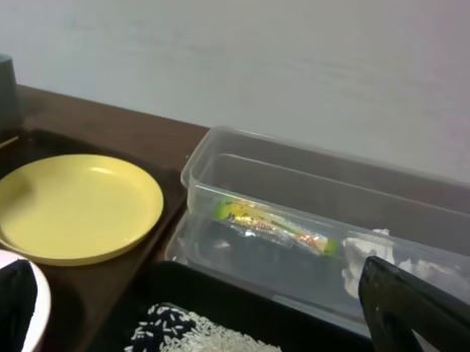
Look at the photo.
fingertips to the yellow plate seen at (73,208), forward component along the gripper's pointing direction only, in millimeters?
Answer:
Estimated 246 mm.
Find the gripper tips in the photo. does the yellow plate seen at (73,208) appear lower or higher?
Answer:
The yellow plate seen at (73,208) is higher in the photo.
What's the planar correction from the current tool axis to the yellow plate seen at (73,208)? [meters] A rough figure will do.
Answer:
The sideways and vertical offset from the gripper's axis to the yellow plate seen at (73,208) is 0.13 m left and 0.12 m down.
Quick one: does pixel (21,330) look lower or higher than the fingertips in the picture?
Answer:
In the picture, pixel (21,330) appears lower than the fingertips.
